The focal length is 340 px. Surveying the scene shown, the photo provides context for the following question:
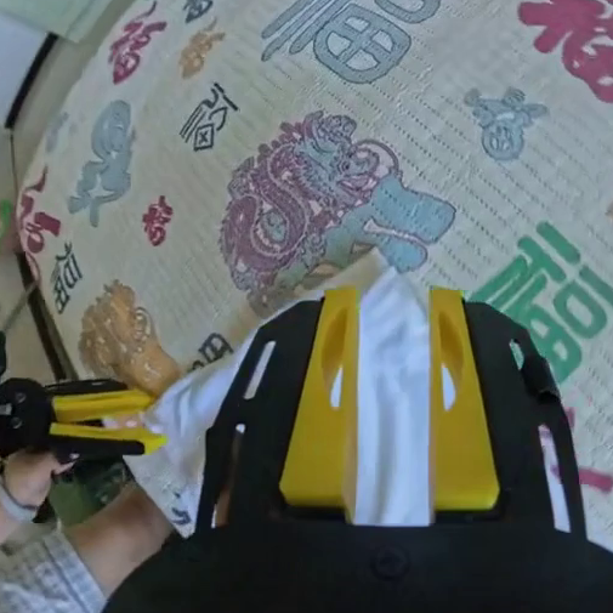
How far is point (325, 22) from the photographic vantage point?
212 mm

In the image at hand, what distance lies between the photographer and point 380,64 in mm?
195

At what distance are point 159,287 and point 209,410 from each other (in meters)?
0.116

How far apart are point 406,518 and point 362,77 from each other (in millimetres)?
310

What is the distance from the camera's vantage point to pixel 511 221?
166 millimetres

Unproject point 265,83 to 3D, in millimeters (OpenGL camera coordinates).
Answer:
(-41, 171, -238)

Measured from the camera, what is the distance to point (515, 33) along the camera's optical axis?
150 mm

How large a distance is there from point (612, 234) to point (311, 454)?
197 mm

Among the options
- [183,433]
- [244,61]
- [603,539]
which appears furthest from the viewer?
[183,433]

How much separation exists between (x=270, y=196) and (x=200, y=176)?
0.075 metres

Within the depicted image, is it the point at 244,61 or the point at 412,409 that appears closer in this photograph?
the point at 412,409

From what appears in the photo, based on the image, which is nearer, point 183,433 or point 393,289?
point 393,289

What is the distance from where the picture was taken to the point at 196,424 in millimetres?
290

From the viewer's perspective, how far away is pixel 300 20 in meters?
0.222

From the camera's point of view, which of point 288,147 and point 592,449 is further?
point 288,147

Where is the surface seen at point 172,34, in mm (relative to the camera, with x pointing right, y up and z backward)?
(-163, 280, -292)

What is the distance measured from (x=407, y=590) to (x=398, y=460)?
0.186 meters

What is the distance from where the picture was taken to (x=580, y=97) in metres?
0.137

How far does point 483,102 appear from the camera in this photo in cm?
16.7

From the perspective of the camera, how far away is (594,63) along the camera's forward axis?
0.420 feet

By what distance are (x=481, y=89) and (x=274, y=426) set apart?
0.708 ft

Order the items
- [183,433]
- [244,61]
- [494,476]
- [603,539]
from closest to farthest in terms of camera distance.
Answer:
1. [494,476]
2. [603,539]
3. [244,61]
4. [183,433]

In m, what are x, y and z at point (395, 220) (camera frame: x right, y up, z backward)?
(0.052, 0.053, -0.199)
